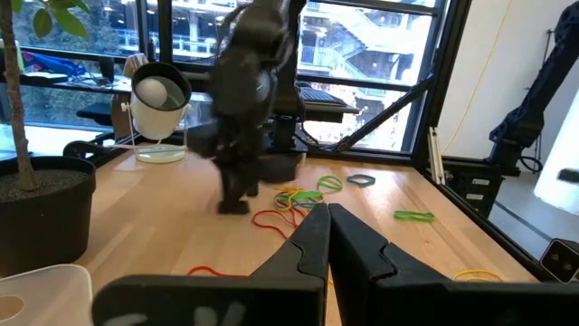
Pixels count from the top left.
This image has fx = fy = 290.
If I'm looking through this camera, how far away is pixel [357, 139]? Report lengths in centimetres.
75.4 cm
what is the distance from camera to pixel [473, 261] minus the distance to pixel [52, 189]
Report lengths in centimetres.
10.1 cm
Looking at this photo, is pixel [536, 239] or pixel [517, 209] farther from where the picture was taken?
Pixel [517, 209]
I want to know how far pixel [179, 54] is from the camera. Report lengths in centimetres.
111.1 cm
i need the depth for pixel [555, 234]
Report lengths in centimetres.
227.4 cm
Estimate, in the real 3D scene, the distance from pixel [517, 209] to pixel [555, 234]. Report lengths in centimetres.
42.9 cm
